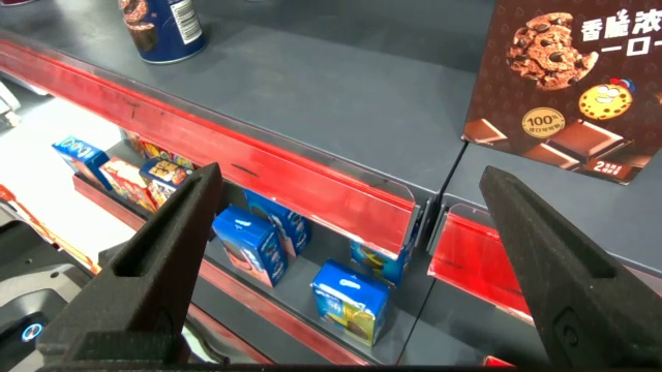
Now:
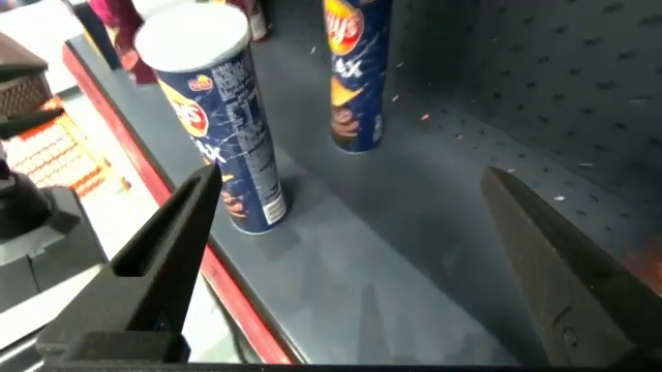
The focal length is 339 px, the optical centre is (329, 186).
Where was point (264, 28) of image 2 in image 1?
out of view
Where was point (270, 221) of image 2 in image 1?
[187, 41]
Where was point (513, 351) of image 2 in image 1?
[462, 67]
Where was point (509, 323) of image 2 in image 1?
[451, 53]
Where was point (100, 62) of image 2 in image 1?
out of view
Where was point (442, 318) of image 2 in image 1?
[387, 64]
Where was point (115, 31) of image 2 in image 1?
out of view
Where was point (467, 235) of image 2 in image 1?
[392, 17]
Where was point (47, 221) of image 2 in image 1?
out of view
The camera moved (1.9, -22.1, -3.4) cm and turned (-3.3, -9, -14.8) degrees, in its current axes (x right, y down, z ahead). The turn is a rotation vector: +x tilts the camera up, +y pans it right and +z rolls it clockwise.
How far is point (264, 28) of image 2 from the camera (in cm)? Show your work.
Match in image 1: out of view, so can't triangulate
Depth by eye ≈ 60.1 cm
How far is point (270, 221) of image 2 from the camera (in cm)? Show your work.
Match in image 1: (187, 41)
Lens distortion: small
With the camera's turn undone = (187, 41) rotated by (3.3, 9, 14.8) degrees = (285, 0)
Disparity in y = 0 − 221 = -221 px
Pixels from centre = 0 − 186 = -186 px
Depth = (focal length × move down − pixels from centre × move ahead) / disparity = (339 × (-22.1) − (-186) × (-3.4)) / (-221) = (-7491.9 − 632.4) / (-221) = -8124.3 / (-221) = 36.8 cm
